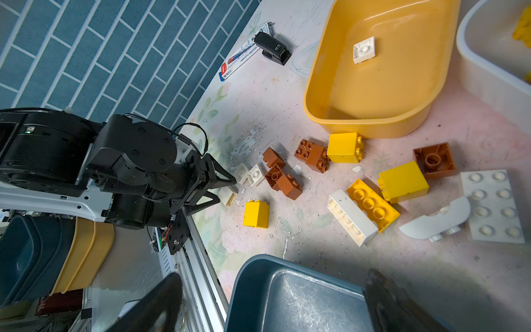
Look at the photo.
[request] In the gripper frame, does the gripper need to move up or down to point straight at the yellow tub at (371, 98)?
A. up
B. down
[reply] A
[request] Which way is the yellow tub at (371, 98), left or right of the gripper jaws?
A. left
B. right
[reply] B
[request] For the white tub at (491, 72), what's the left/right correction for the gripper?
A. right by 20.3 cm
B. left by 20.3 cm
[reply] A
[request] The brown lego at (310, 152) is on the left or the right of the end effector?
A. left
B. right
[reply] B
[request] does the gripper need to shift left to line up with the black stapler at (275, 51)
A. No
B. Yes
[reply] A
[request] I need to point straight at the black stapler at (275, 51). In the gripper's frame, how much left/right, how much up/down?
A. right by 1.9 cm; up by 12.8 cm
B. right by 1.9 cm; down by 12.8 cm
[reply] A
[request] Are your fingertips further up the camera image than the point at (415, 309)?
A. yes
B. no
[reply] A
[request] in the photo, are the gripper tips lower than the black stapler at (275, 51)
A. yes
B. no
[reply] A
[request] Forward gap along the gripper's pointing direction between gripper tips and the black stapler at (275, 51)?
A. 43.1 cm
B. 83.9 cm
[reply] A
